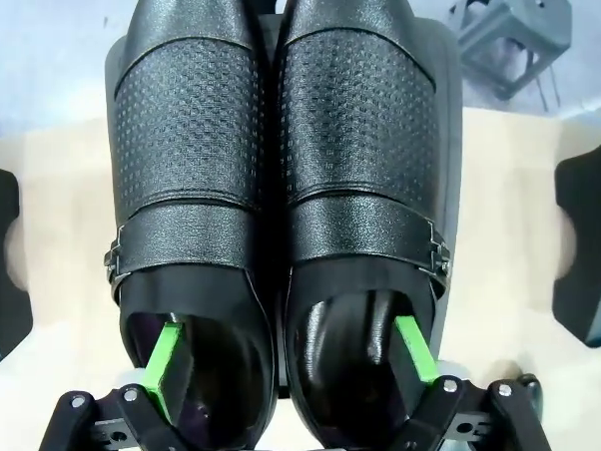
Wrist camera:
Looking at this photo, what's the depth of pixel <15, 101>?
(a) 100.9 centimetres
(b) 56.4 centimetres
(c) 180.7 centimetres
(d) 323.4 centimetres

a

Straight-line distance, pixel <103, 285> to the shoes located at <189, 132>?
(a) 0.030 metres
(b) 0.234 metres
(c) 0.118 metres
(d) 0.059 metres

b

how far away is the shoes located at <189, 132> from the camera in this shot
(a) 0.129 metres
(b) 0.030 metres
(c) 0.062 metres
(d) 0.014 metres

a

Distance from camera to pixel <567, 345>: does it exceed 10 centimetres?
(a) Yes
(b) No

a

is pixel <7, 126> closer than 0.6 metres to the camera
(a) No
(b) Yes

a

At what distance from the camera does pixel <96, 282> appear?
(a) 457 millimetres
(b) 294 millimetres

b

